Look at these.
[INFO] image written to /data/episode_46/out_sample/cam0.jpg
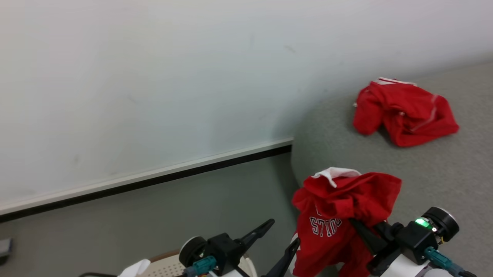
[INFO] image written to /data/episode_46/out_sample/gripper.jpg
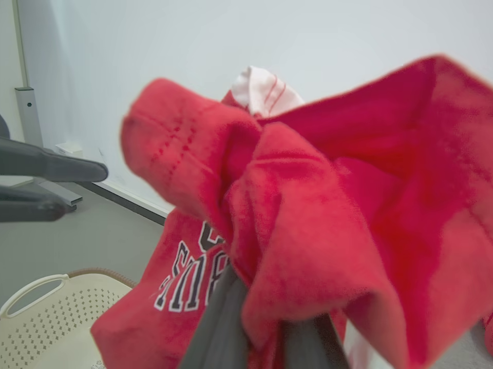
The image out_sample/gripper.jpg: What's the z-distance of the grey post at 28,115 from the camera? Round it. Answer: 80 cm
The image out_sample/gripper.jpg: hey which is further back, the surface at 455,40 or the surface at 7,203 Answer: The surface at 455,40
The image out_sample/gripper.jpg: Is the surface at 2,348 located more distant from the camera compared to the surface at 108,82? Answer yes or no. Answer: No
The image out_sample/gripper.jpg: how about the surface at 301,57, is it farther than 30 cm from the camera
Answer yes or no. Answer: Yes
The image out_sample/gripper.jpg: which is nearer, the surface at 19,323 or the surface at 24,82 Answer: The surface at 19,323
